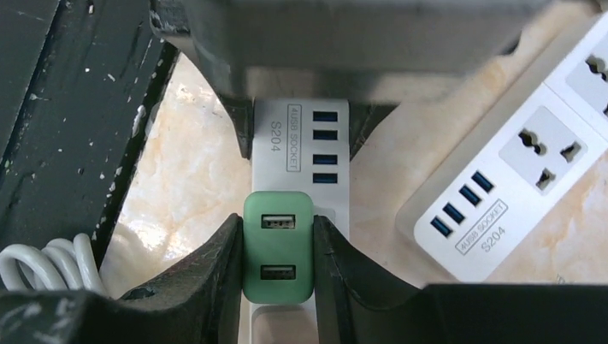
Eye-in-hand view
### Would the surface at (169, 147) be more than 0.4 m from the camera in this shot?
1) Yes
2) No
2

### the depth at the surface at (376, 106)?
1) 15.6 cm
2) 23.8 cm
1

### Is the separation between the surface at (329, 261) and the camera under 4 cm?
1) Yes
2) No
2

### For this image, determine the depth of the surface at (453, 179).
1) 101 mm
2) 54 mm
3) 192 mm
3

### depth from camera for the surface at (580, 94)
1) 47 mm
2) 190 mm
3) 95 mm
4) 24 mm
2

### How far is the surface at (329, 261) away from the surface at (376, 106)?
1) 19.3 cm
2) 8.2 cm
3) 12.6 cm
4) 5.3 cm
2

